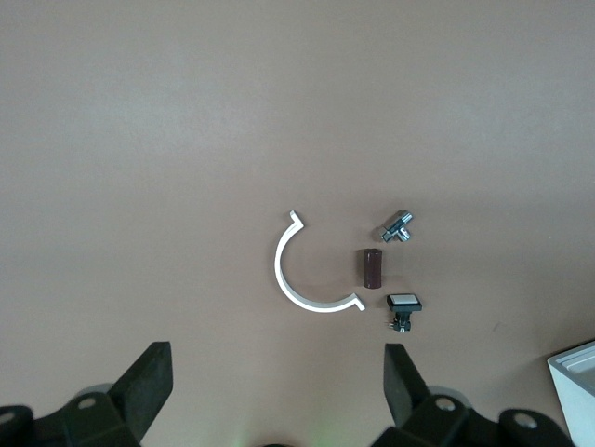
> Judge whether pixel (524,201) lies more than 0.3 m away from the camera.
Yes.
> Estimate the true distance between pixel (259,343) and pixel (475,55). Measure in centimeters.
Around 57.7 cm.
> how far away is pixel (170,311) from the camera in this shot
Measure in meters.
Around 0.613 m.
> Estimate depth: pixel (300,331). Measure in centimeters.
Around 62.4 cm.
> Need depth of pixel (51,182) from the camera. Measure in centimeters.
Around 56.7 cm.
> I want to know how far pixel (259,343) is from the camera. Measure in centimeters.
Around 62.7 cm.
